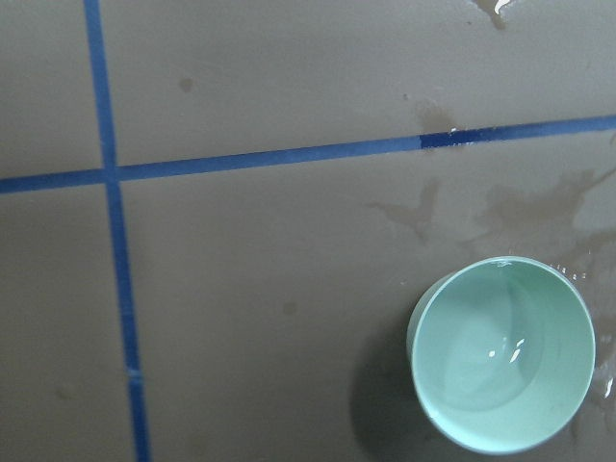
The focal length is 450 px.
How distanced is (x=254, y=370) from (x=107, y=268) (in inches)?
4.69

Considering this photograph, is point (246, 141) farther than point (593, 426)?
No

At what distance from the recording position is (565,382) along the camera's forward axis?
29.4 cm

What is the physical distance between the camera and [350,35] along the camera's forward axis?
0.309m

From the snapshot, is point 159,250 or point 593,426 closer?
point 159,250

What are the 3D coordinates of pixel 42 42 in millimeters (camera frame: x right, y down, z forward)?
(-173, -124, 290)

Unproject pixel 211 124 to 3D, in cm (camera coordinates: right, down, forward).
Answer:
(-6.5, -7.3, 30.1)

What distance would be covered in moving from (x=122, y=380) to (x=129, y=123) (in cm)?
17.0

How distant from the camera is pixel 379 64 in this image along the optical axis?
0.311 metres

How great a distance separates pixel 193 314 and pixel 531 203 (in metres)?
0.250

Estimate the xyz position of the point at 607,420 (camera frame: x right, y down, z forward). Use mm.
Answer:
(221, 138, 329)

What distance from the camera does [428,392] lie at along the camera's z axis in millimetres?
300

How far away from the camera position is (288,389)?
1.007ft

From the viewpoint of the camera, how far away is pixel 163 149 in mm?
298

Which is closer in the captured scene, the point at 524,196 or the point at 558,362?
the point at 558,362

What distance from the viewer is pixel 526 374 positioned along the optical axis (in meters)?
0.309

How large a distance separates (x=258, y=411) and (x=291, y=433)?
0.027 metres

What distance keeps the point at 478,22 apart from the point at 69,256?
0.323m

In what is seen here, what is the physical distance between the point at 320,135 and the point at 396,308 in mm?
132

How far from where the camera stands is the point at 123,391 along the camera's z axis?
11.65 inches

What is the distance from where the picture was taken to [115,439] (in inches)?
11.63
